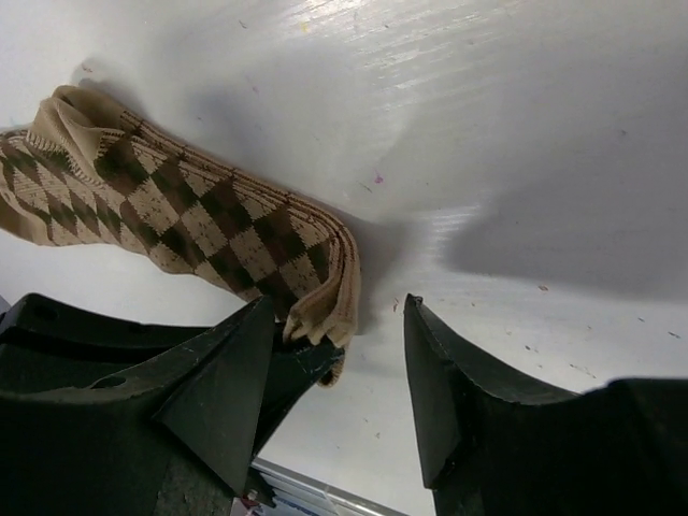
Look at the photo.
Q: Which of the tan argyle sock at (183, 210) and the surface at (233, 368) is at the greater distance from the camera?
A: the tan argyle sock at (183, 210)
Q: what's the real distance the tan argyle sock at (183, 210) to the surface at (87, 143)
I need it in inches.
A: I'd say 1.9 inches.
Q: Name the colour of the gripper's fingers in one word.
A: Black
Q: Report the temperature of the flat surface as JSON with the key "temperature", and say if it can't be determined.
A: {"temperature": "can't tell from the photo"}
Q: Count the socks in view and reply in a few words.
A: One sock
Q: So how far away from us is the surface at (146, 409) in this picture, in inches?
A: Approximately 2.4 inches.
